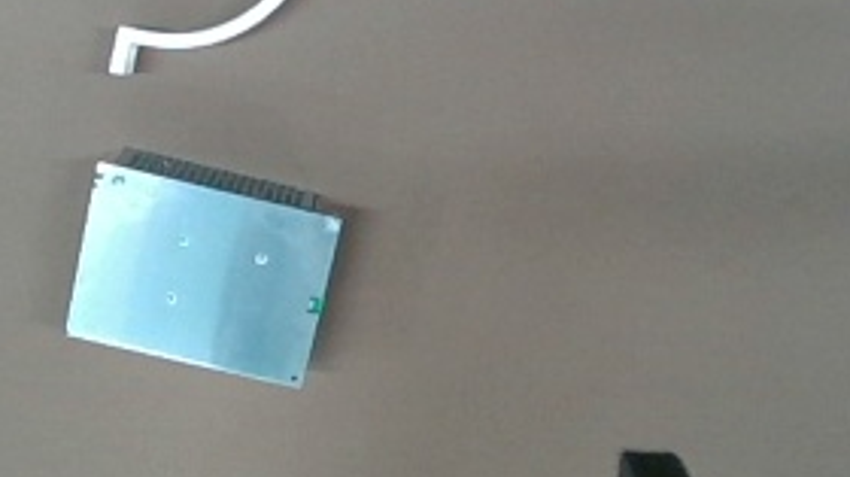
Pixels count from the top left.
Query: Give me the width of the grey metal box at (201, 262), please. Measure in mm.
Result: About 130 millimeters
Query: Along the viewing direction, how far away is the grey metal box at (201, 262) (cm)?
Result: About 61.7 centimeters
